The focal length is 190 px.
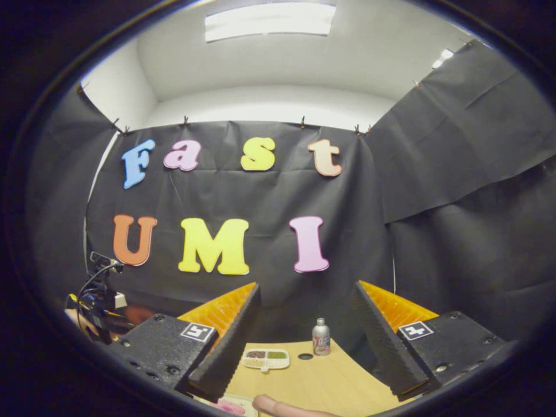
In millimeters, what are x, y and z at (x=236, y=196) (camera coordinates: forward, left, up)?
(967, 219, 74)

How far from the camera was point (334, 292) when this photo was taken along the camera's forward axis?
805mm

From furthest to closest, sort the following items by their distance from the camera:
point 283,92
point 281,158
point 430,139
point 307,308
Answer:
1. point 283,92
2. point 281,158
3. point 307,308
4. point 430,139

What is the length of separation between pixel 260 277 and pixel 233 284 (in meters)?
0.138

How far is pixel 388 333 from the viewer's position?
0.201 ft

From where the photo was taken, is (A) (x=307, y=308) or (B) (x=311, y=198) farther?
(B) (x=311, y=198)

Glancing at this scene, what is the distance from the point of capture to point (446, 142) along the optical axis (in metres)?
0.459

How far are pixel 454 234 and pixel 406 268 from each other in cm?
32.1

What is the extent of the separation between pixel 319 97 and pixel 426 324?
78.97 inches

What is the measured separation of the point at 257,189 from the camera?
990 mm

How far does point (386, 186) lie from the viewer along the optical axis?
91.5 centimetres

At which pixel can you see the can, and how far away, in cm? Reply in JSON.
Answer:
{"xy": [320, 337], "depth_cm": 47.2}

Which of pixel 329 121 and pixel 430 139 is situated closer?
pixel 430 139

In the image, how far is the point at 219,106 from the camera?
134.1 centimetres

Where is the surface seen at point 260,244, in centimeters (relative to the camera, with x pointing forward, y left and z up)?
(88.3, 8.5, -19.6)

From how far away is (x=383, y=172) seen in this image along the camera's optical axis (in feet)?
3.119

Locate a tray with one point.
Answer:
[227, 407]

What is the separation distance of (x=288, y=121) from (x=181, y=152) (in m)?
0.800

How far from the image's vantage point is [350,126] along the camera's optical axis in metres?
1.306
